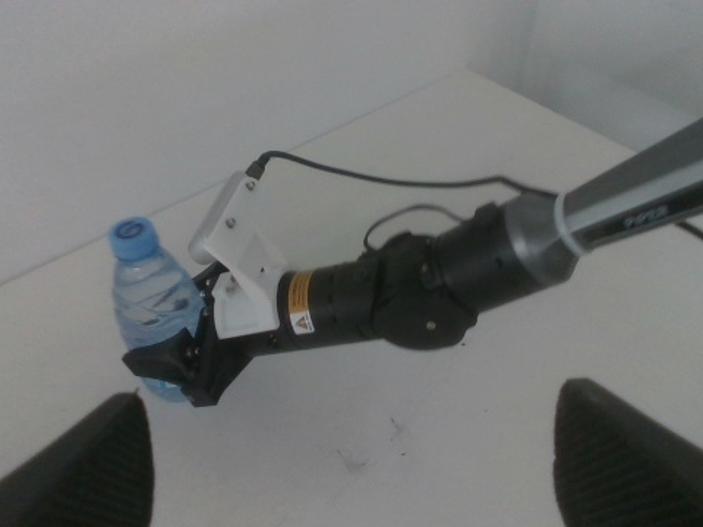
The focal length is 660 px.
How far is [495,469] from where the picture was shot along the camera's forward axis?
48.9cm

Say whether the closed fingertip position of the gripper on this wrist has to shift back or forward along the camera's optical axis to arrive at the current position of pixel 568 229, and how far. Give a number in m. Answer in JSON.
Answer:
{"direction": "forward", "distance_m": 0.220}

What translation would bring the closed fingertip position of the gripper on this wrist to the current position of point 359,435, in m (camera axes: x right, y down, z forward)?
(0.005, 0.104, 0.394)

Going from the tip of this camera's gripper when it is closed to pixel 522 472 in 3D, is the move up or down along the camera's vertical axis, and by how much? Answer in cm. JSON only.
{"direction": "down", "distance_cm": 12.3}

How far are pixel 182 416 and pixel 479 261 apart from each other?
0.292 meters

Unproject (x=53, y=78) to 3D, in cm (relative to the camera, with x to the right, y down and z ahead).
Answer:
(-25.1, -15.6, 55.8)

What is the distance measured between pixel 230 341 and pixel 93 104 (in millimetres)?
283

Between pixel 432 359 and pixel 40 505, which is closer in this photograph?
pixel 40 505

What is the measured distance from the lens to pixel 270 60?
70.0cm

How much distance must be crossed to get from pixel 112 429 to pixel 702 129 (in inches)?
11.56

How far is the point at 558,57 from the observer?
101.6cm

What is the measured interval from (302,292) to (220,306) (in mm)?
62

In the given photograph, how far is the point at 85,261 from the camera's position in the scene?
25.80 inches

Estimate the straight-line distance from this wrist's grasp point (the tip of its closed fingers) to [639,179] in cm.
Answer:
24.6

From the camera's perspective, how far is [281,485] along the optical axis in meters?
0.487

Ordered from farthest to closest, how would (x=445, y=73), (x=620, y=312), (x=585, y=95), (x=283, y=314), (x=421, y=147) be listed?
1. (x=585, y=95)
2. (x=445, y=73)
3. (x=421, y=147)
4. (x=620, y=312)
5. (x=283, y=314)

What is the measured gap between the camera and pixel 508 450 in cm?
49.9

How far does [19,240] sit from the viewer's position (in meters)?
0.628

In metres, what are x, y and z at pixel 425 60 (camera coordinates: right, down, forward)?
(0.096, -0.264, 0.867)

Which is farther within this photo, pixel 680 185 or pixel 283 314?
pixel 283 314

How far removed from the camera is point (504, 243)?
13.91 inches

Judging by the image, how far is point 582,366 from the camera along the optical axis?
547 millimetres

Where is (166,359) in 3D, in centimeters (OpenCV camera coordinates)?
(-11.9, 6.2, 42.5)

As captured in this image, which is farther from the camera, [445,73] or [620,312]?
[445,73]

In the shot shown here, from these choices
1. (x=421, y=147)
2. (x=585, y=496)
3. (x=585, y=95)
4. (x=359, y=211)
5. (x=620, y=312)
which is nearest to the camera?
(x=585, y=496)

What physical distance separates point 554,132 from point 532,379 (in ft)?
1.112

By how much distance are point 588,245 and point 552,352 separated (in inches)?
9.31
